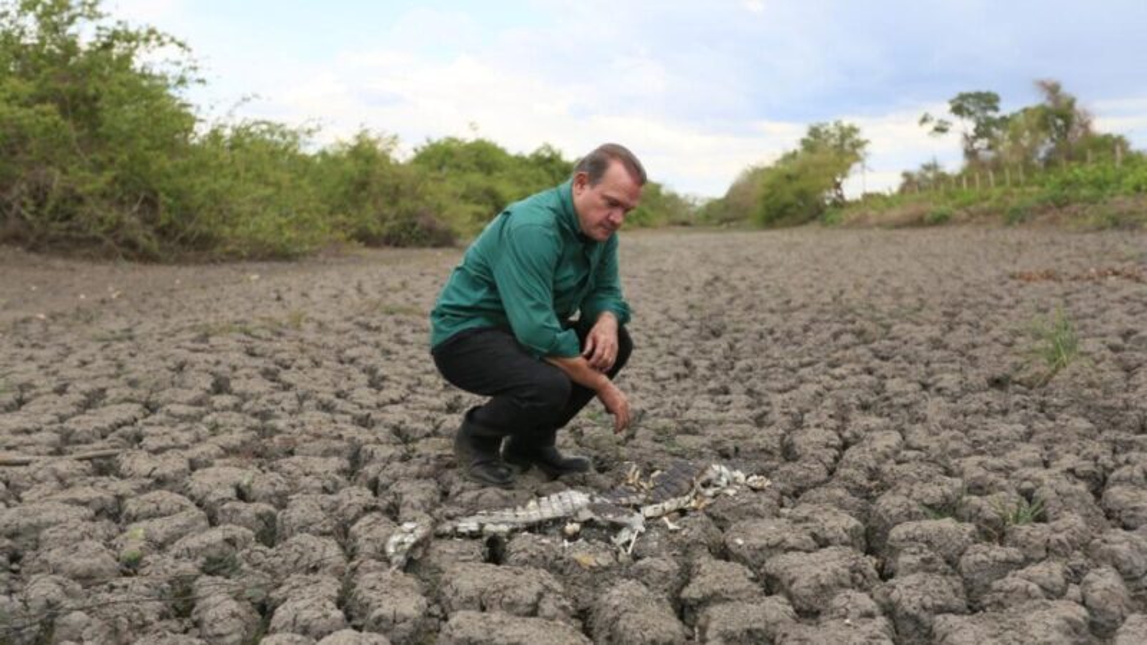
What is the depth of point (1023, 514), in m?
3.484
